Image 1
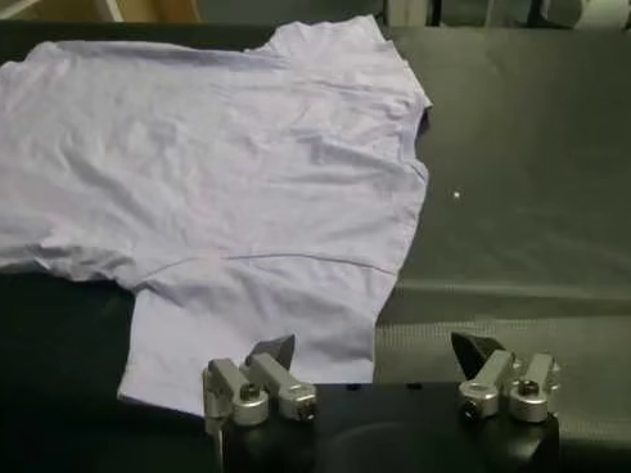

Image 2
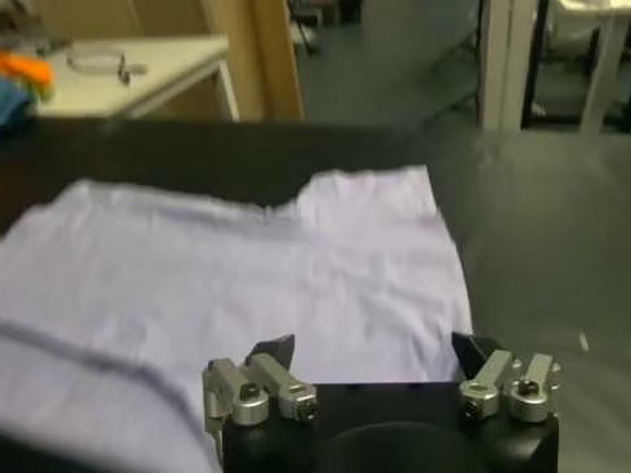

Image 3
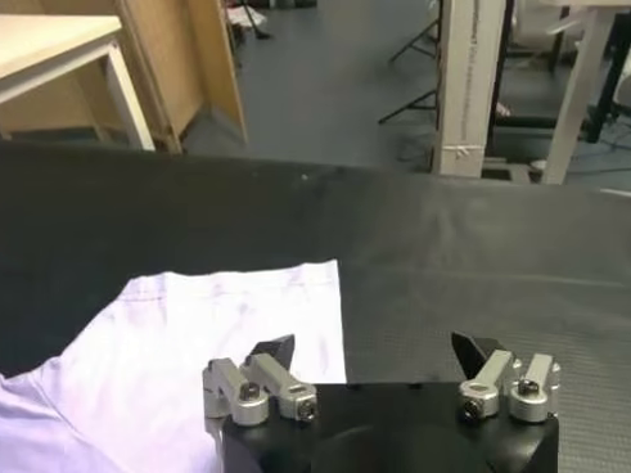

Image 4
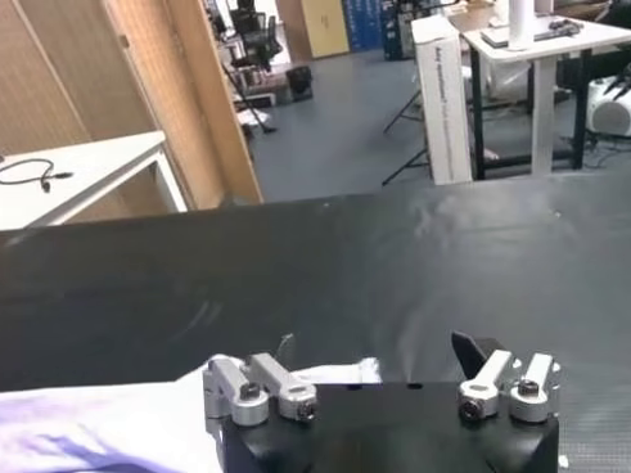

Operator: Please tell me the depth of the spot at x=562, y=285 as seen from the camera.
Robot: I'd say 34.0 centimetres.
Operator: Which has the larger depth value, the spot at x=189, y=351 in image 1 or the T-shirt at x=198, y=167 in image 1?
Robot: The T-shirt at x=198, y=167 in image 1, I'd say.
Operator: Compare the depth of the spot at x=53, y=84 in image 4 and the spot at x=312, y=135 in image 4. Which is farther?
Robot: I'd go with the spot at x=312, y=135 in image 4.
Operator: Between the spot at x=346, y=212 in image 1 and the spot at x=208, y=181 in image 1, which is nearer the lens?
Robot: The spot at x=346, y=212 in image 1 is closest.
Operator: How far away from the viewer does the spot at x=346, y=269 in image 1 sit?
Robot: It's 31.3 centimetres away.
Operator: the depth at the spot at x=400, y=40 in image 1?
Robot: That's 57.3 centimetres.
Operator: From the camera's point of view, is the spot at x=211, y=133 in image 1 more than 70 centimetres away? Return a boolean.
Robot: False
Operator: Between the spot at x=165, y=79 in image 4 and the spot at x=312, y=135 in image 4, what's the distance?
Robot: Roughly 175.1 centimetres.
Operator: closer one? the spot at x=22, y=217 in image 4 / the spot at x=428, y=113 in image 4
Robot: The spot at x=22, y=217 in image 4 is nearer the lens.
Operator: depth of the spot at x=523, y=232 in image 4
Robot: Around 41.7 centimetres.
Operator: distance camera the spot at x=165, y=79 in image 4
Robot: Estimated at 210.8 centimetres.
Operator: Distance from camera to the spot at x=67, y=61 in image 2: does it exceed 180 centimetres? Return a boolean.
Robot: False
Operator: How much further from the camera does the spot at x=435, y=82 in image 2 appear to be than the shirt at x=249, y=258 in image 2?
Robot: Roughly 253.4 centimetres.
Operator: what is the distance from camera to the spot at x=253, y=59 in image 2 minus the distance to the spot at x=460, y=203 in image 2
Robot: Just about 192.4 centimetres.
